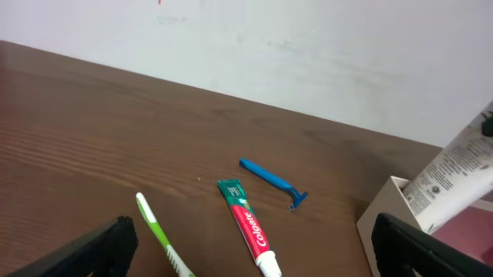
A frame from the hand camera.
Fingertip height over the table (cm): 16.6
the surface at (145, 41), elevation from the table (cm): 7.9
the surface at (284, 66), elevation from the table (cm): 10.3
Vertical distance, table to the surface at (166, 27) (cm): 11.8
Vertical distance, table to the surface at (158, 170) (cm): 0.0
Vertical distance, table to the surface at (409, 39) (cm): 22.6
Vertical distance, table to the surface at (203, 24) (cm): 14.5
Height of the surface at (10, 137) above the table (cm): 0.0
